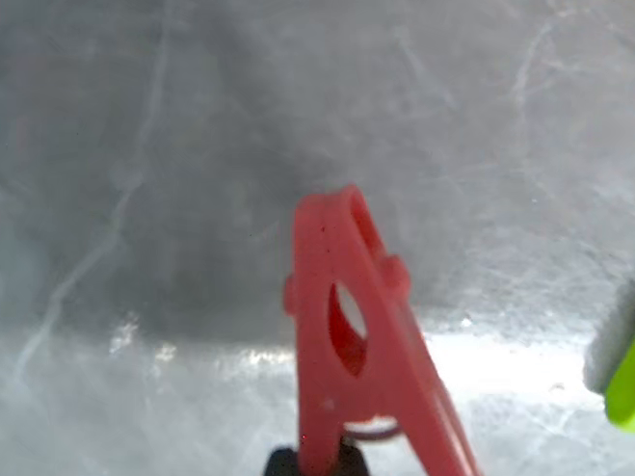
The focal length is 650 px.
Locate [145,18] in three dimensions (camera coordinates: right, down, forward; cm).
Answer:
(-3.3, -4.0, 12.0)

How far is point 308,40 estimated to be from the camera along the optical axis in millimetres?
120

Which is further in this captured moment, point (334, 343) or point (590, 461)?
point (590, 461)

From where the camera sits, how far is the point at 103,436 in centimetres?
14.7

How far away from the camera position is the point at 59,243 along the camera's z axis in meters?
0.135

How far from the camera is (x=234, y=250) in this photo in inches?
5.27

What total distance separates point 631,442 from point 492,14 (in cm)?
8.9

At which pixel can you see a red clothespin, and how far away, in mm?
(352, 332), 97 mm

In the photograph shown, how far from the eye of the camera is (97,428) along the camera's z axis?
0.147 meters

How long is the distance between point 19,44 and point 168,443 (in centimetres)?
8.3

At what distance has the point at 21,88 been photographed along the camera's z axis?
125mm

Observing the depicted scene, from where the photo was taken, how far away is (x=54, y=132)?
128mm

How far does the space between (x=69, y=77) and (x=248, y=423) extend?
7.6 cm

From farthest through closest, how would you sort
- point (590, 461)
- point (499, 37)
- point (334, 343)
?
point (590, 461) > point (499, 37) > point (334, 343)

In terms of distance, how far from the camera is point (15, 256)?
136mm

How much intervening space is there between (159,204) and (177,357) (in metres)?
0.031

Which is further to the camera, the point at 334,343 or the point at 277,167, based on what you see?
the point at 277,167

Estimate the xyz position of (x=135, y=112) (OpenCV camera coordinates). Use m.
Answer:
(-0.036, -0.024, 0.126)
